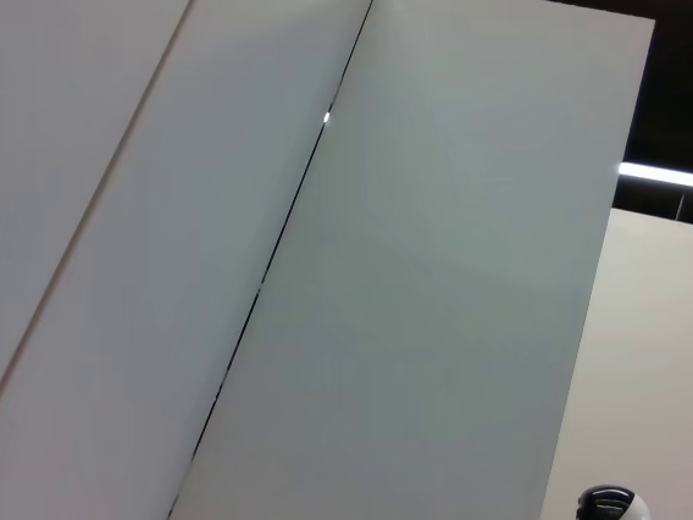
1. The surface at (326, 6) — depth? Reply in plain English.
36.9 inches.
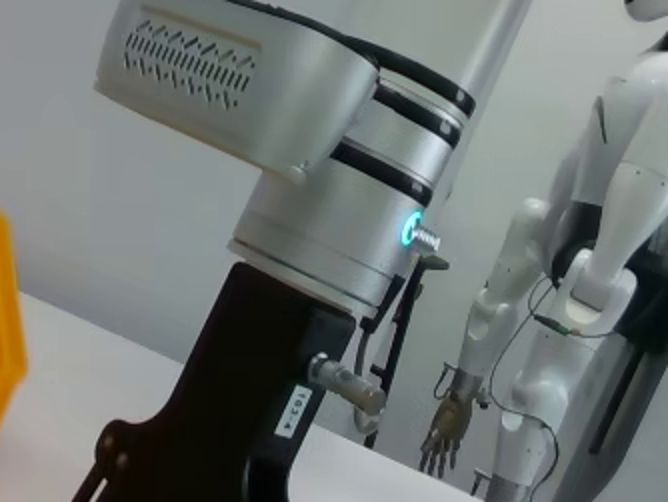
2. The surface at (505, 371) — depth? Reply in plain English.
79.8 inches.
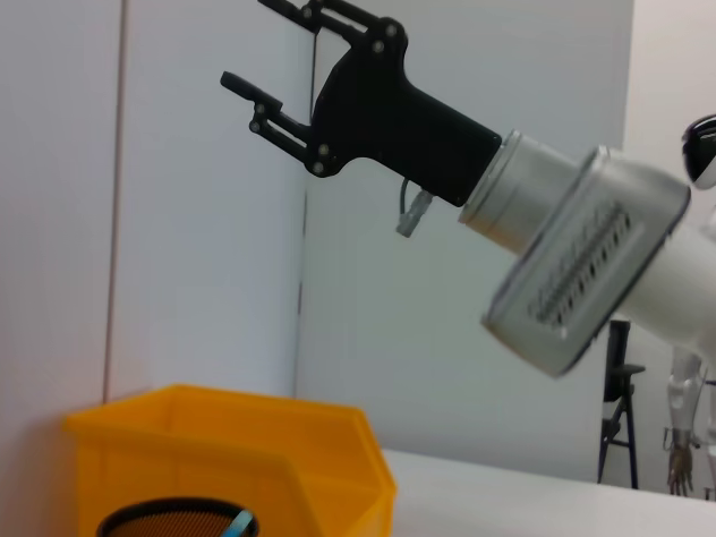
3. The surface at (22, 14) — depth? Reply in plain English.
18.1 inches.
